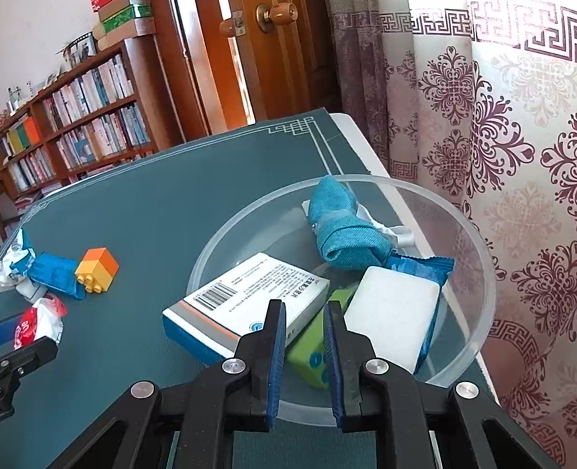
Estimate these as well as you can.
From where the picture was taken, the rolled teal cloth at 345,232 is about 0.205 m away.
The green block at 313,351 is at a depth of 0.168 m.
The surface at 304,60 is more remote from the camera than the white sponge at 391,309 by 0.572 m.
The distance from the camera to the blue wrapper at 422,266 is 0.199 m.
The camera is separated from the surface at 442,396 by 0.067 m.
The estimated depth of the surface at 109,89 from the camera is 1.127 m.
